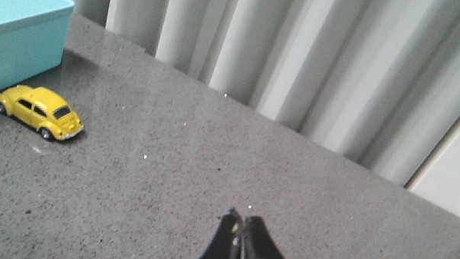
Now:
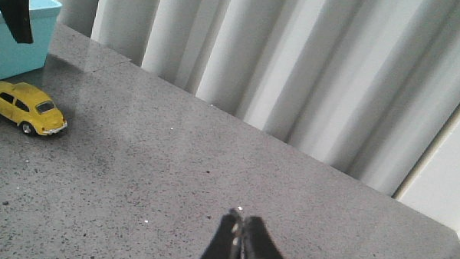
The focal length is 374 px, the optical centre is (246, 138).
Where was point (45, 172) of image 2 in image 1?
[64, 178]
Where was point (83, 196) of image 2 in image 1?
[100, 201]
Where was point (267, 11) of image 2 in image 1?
out of view
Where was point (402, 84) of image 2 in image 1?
[418, 75]
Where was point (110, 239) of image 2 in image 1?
[125, 244]
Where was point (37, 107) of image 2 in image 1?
[54, 113]
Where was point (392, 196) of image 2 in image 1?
[405, 186]
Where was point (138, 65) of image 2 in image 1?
[152, 55]
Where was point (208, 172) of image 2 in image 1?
[219, 169]
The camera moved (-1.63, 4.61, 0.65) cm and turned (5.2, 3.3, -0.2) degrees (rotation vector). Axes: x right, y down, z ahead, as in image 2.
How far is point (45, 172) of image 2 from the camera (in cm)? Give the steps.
In image 1: (64, 178)
Lens distortion: small
Corrected for the turn = (64, 178) rotated by (-5.2, -3.3, 0.2) degrees = (33, 214)
Parallax in y = 214 - 172 = 42 px
Pixels from centre = 214 - 138 = 76 px
Depth = (focal length * move down - pixels from centre * move ahead) / parallax = (374 * 4.61 - 76 * 0.65) / 42 = (1724.14 - 49.4) / 42 = 1674.74 / 42 = 39.9 cm
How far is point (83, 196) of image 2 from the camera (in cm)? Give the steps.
In image 1: (100, 201)
Lens distortion: small
Corrected for the turn = (100, 201) rotated by (-5.2, -3.3, 0.2) degrees = (71, 238)
Parallax in y = 238 - 196 = 42 px
Pixels from centre = 238 - 138 = 100 px
Depth = (focal length * move down - pixels from centre * move ahead) / parallax = (374 * 4.61 - 100 * 0.65) / 42 = (1724.14 - 65) / 42 = 1659.14 / 42 = 39.5 cm
